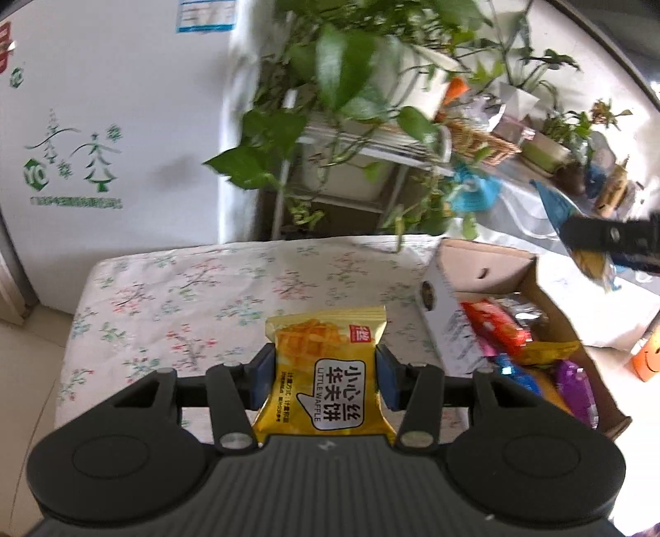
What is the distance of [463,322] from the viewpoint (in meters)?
0.282

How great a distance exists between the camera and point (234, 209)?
0.440 meters

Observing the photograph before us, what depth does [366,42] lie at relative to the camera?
0.739 ft

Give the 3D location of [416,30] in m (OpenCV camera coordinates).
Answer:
(0.098, -0.268, 0.242)

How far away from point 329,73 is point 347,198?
456mm

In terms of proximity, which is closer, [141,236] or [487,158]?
[141,236]

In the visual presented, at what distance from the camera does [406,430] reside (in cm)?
6.3

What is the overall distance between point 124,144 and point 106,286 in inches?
6.97

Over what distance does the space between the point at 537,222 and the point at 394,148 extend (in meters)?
0.361

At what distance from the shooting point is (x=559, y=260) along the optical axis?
0.564 m

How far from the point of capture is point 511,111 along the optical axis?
57.9 centimetres

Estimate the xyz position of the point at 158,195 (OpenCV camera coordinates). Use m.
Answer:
(-0.220, -0.107, 0.349)

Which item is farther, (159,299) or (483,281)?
(483,281)

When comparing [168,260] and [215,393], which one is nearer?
[215,393]

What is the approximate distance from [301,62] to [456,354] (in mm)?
332

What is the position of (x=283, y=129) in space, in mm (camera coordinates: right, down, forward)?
(-50, -171, 324)

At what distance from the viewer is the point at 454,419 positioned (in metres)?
0.266

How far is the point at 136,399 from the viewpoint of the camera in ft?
0.242

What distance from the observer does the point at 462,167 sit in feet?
1.501

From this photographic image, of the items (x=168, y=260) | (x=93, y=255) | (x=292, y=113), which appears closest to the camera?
(x=292, y=113)

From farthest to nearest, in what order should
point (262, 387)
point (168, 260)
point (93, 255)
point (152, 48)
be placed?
point (93, 255) → point (168, 260) → point (152, 48) → point (262, 387)

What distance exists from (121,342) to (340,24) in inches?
16.98

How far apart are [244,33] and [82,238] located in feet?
1.302
